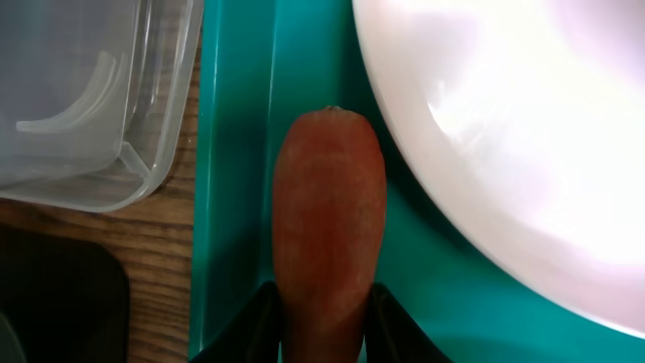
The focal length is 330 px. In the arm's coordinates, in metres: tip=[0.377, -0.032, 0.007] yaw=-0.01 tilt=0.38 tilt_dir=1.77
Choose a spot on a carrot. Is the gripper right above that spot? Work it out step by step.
Carrot: at (330, 192)
Where the gripper would land: (320, 298)
Error right in the picture ≈ 0.004 m
Error up in the picture ≈ 0.033 m
Picture right, in the arm's axes = (cos(yaw), sin(yaw)) = (cos(-0.01), sin(-0.01)) = (1.000, -0.010)
Picture up, in the arm's axes = (-sin(yaw), cos(yaw)) = (0.010, 1.000)
Move = error right · picture right + error up · picture up = 0.004 · (1.000, -0.010) + 0.033 · (0.010, 1.000) = (0.004, 0.033) m
New position = tip + move = (0.377, -0.032) + (0.004, 0.033) = (0.381, 0.001) m
Distance to move = √(0.004² + 0.033²) = 0.033 m
Lined up (within 0.02 m)? 0.033 ≥ 0.02, so no
